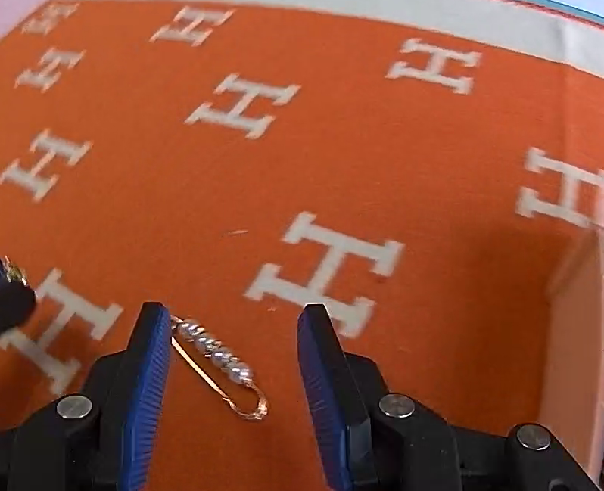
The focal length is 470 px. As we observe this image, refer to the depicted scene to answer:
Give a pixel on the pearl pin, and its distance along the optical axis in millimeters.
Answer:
(220, 356), 170 millimeters

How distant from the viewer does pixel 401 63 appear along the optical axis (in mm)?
262

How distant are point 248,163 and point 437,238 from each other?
9.8 cm

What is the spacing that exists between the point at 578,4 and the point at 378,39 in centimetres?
20.5

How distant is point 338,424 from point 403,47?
25.2 centimetres

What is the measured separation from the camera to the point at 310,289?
0.604ft

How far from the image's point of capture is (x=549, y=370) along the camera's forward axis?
0.152 metres

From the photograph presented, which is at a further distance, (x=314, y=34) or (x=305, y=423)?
(x=314, y=34)

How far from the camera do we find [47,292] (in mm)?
191

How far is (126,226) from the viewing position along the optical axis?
210 millimetres

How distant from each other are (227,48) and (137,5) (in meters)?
0.134

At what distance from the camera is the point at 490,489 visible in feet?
0.252

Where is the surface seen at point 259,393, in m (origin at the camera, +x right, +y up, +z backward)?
(-0.014, -0.054, -0.161)

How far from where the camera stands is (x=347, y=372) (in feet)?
0.333

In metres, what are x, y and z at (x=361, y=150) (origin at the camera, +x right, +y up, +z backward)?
(0.030, 0.046, -0.224)

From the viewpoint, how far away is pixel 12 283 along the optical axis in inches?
5.64

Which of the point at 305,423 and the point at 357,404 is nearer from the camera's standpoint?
the point at 357,404

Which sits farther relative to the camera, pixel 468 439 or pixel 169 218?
pixel 169 218
